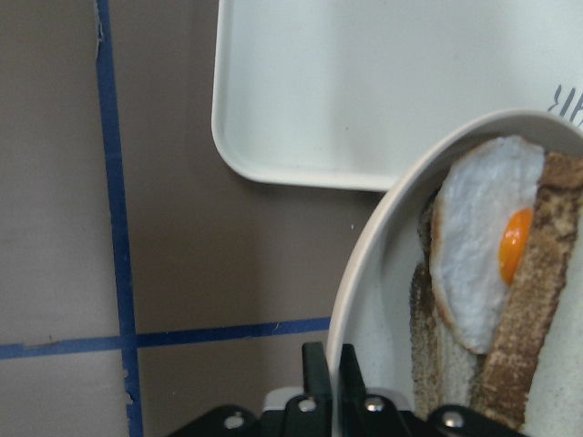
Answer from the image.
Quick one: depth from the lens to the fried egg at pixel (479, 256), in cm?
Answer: 17.1 centimetres.
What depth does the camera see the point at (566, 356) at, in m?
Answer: 0.180 metres.
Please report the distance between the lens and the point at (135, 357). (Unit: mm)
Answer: 288 millimetres.
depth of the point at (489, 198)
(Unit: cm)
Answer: 17.2 centimetres.
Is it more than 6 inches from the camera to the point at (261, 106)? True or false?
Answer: True.
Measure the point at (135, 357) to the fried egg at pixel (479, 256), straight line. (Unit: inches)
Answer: 9.1 inches.
